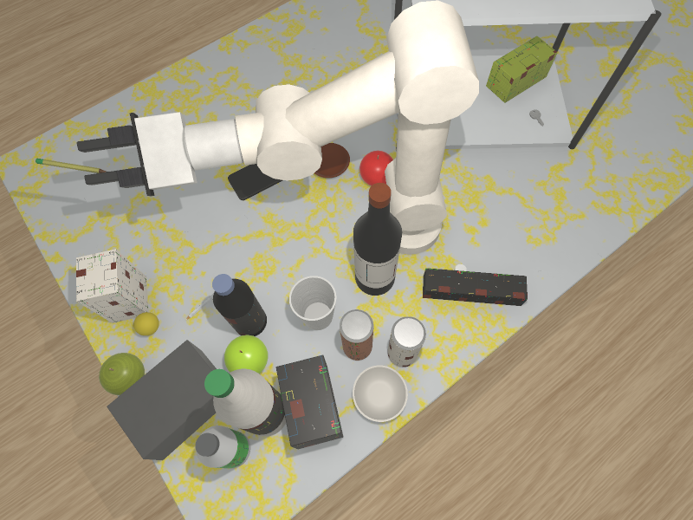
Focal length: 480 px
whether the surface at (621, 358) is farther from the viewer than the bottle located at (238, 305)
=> yes
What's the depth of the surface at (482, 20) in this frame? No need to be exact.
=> 737mm
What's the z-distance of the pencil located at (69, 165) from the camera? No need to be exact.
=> 673mm
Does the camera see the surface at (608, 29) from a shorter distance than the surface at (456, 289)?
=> no
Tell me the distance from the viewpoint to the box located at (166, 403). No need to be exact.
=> 753mm
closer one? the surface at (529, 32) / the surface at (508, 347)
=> the surface at (529, 32)
